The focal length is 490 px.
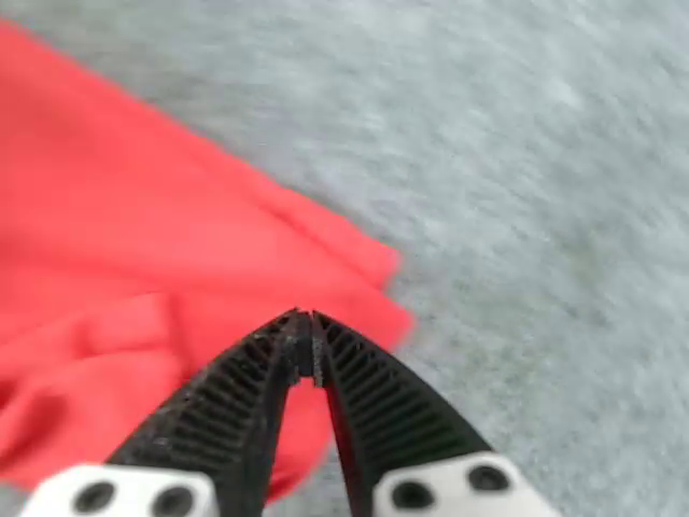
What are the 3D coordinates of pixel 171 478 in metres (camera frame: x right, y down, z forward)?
(-0.025, 0.035, 0.075)

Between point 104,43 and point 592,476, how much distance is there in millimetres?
258

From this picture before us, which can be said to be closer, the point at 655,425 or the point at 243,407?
the point at 243,407

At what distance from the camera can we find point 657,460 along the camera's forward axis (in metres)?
0.23

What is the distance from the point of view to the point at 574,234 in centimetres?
19.4

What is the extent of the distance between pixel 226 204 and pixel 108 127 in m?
0.04

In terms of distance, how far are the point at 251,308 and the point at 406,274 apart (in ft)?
0.20

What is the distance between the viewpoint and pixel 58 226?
0.498ft

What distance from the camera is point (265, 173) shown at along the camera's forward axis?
0.17 m

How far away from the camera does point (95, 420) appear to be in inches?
5.99

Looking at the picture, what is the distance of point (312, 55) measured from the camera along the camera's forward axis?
165mm

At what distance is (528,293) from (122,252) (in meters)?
0.15

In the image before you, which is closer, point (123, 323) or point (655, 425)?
point (123, 323)

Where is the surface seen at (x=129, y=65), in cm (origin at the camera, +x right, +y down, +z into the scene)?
(-6.6, -5.9, 15.6)

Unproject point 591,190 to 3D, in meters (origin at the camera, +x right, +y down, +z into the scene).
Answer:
(0.099, -0.024, 0.192)

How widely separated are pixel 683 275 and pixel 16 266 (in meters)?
0.25

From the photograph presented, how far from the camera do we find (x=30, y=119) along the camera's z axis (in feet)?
0.50

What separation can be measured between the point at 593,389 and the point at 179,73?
0.672 ft

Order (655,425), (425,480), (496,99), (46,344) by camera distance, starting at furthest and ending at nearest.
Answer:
(655,425) > (496,99) > (46,344) > (425,480)

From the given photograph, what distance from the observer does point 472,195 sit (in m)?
0.18

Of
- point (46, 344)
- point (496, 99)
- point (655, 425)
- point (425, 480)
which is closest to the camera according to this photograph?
point (425, 480)

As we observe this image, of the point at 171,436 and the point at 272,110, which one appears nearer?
the point at 171,436

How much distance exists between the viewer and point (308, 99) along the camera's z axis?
16.7 cm
